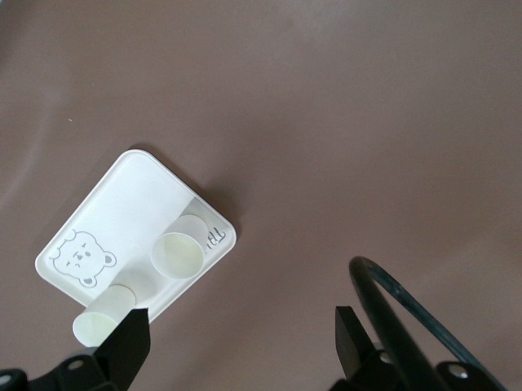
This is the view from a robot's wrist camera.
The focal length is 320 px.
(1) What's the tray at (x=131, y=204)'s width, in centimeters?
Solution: 22.2 cm
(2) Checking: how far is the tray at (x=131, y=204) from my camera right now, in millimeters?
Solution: 496 mm
